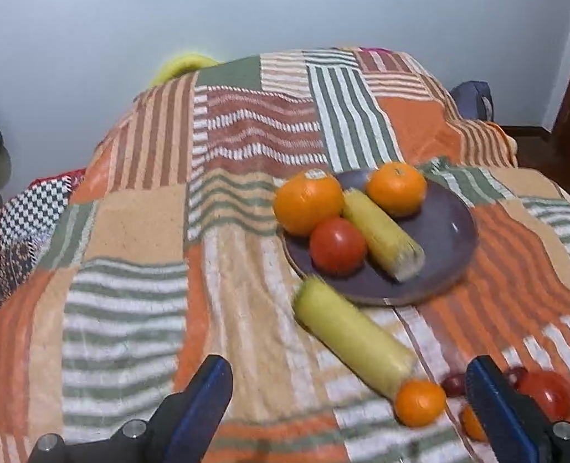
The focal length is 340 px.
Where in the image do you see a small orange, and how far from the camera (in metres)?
(421,401), 0.176 metres

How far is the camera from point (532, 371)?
17.2cm

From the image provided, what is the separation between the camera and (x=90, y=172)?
0.424 m

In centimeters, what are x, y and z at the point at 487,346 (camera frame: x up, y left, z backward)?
(-8.6, -15.2, -21.5)

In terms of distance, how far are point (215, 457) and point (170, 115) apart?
17.74 inches

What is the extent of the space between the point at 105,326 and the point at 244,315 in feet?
0.424

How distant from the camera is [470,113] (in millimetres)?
1286

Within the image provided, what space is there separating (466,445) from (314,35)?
4.498 ft

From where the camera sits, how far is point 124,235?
35.1 centimetres

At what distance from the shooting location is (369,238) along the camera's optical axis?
0.296 m

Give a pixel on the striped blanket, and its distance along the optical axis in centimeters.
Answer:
(128, 298), 29.2 centimeters

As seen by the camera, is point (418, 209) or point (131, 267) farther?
point (418, 209)

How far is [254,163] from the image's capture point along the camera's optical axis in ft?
1.362

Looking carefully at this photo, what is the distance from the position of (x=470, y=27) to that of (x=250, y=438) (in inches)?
69.45

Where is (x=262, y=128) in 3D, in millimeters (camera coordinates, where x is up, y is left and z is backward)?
(141, 34, -452)

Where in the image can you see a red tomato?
(548,392)

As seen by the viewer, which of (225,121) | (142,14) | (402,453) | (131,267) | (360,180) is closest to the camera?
(402,453)

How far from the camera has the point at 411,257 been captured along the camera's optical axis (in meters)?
0.272

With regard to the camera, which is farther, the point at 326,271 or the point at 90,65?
the point at 90,65

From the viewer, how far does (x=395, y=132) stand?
47.4cm
